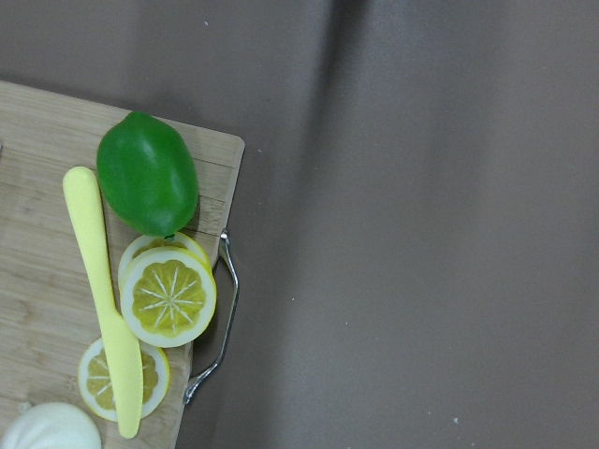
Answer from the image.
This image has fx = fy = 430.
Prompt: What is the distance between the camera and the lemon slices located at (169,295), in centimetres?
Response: Roughly 26.2 centimetres.

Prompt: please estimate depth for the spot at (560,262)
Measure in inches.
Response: Roughly 11.3 inches.

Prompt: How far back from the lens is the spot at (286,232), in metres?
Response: Roughly 0.291 metres.

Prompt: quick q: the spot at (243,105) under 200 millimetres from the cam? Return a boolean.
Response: False

